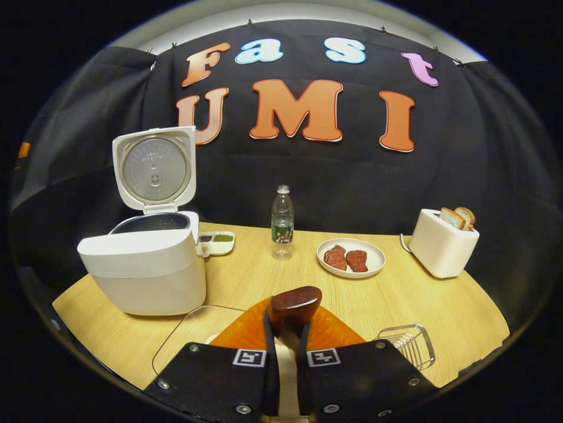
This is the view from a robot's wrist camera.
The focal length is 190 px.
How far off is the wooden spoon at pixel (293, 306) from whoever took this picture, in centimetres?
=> 9.0 cm
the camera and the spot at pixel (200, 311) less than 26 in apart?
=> Yes
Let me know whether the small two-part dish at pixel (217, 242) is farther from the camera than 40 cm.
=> Yes
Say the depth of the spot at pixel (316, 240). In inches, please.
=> 23.5 in
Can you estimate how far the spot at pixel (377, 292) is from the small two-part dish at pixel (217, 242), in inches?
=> 18.8 in
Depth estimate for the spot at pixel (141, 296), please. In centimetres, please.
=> 20.4 cm
